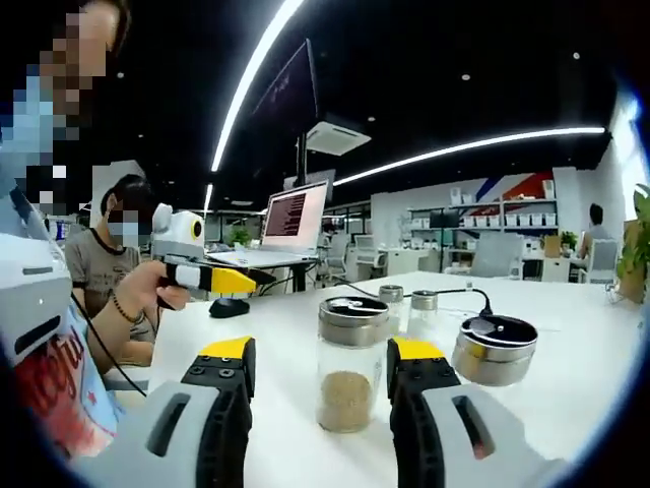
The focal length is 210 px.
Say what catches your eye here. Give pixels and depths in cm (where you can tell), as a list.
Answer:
- white tabletop (569, 376)
- open laptop (295, 219): 75.1 cm
- black mouse (230, 306): 44.3 cm
- squat metal-lidded jar (495, 349)

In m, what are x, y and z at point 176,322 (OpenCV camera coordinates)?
(-0.306, 0.166, 0.348)

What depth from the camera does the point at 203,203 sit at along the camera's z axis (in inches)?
186.12

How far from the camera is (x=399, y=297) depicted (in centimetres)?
34.7

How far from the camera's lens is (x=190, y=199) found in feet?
15.346

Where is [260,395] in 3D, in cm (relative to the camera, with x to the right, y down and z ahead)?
(-6.9, 17.0, 18.7)

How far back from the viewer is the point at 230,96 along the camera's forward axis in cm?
203.5

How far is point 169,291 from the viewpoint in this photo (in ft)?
0.728

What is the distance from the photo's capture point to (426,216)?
4.929 m

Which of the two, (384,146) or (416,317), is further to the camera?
(384,146)

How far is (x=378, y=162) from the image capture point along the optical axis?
13.933 feet

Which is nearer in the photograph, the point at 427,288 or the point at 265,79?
the point at 427,288

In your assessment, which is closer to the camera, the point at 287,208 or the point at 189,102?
the point at 287,208

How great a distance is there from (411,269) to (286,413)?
356.6 cm

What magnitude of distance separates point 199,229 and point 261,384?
0.229m

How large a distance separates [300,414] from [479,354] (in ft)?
0.582

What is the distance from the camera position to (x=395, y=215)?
17.311ft

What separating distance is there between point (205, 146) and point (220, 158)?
0.465 m
